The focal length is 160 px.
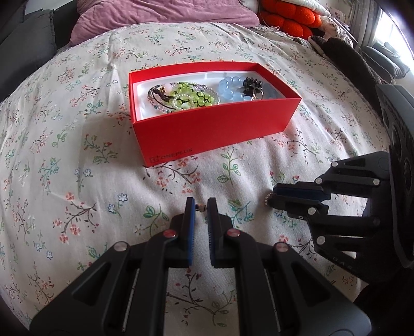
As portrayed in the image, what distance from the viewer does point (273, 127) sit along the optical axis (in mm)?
174

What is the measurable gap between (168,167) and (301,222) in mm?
147

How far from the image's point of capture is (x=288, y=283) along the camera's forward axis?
0.042 metres

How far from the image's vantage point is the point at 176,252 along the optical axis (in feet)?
0.230

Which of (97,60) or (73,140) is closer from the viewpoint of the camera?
(73,140)

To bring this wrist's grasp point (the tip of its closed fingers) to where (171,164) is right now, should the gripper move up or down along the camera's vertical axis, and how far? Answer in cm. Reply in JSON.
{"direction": "up", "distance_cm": 3.3}

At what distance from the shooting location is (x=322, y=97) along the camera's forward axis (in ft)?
0.864

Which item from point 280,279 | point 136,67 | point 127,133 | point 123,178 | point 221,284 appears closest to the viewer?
point 280,279

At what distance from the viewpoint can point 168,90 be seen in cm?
15.1

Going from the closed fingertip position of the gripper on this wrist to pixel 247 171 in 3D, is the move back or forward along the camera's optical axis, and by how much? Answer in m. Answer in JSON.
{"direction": "forward", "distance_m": 0.027}

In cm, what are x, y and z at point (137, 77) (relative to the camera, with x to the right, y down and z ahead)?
(-7.0, -9.6, 15.1)

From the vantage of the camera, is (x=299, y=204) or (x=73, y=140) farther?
(x=73, y=140)

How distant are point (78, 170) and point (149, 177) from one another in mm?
82

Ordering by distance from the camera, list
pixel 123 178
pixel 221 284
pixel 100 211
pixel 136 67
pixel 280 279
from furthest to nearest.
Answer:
pixel 136 67 → pixel 123 178 → pixel 100 211 → pixel 221 284 → pixel 280 279

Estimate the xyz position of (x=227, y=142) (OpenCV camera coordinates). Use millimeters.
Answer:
(29, -21, 164)

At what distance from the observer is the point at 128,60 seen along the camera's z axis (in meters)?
0.249

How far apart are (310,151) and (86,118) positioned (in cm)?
30.4

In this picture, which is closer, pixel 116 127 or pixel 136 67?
pixel 116 127

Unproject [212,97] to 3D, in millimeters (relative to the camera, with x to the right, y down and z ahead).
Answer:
(13, -65, 151)

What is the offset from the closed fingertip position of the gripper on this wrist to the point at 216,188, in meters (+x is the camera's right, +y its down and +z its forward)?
(0.015, -0.011, 0.015)

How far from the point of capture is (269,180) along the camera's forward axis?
154mm

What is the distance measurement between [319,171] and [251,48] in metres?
0.362

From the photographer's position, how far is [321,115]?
8.82 inches

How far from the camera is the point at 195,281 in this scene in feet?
0.315

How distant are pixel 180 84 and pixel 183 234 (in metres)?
0.153

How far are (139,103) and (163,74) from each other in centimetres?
5.6

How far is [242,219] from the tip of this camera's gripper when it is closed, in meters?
0.041
